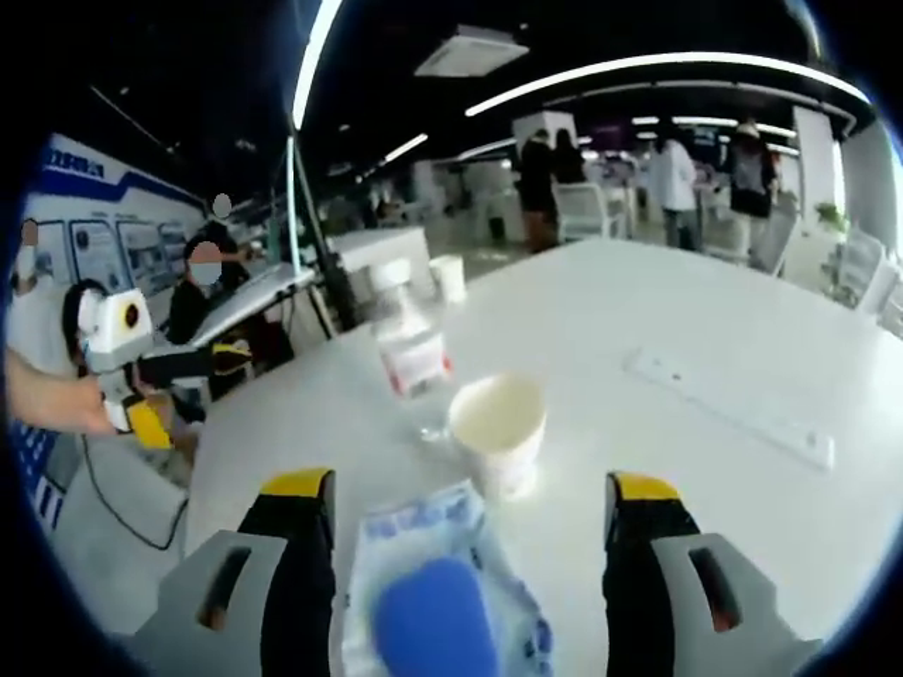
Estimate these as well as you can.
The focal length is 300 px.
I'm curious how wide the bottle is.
52 mm.
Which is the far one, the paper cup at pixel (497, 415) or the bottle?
The bottle.
